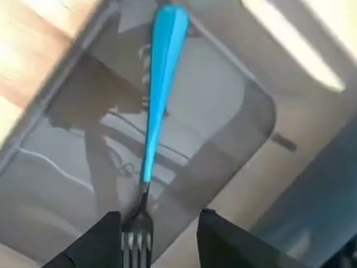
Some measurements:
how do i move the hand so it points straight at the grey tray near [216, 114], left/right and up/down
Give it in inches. 1.6 in to the right / 0.6 in up
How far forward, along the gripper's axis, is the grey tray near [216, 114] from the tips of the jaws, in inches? 3.9 in
